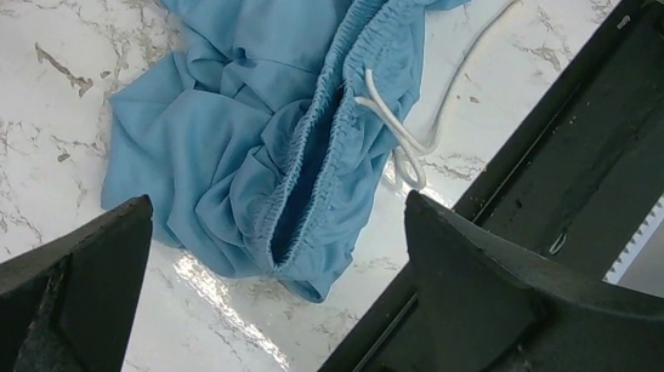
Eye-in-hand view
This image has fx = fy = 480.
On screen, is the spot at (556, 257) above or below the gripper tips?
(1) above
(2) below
(2) below
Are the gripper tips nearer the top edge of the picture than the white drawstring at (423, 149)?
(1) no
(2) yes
(1) no
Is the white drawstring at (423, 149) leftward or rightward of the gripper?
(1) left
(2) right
(2) right
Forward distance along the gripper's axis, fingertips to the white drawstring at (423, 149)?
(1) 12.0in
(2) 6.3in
(2) 6.3in
